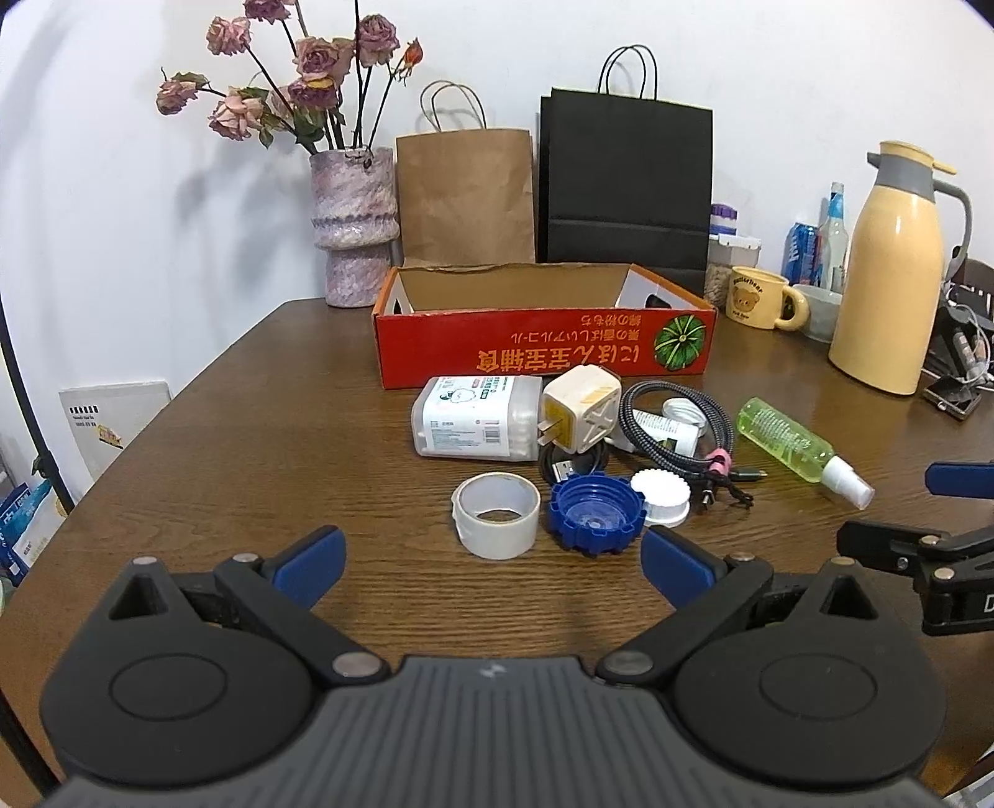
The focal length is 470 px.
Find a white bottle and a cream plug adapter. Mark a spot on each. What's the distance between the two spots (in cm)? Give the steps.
White bottle: pixel (476, 418), depth ≈ 29.6 cm
Cream plug adapter: pixel (581, 409), depth ≈ 27.1 cm
Offset across the image ≈ 6.3 cm
Depth offset = 29.6 − 27.1 = 2.5 cm
Straight-line distance = √(offset across the image² + depth offset²) = √(6.3² + 2.5²) = 6.8 cm
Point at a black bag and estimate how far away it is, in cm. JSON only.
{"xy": [625, 187], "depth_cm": 59.7}
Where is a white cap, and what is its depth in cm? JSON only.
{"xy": [660, 498], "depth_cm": 25.7}
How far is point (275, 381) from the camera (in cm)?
44.2
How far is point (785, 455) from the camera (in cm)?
29.6
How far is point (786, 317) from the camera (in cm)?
61.2
